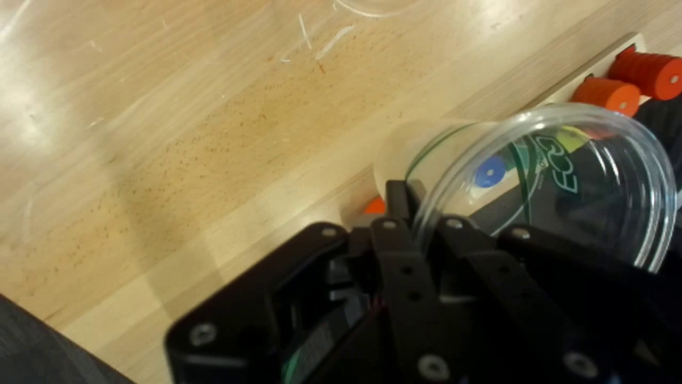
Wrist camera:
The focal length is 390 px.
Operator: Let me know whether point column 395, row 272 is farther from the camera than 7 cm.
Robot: yes
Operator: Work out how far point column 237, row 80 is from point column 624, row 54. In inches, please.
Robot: Roughly 14.0 in.
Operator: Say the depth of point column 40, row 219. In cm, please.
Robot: Around 34.9 cm.
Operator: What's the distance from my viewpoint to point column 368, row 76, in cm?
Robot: 34.5 cm.
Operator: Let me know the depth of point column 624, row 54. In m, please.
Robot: Close to 0.366 m.
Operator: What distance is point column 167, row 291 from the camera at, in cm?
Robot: Somewhere near 39.3 cm.
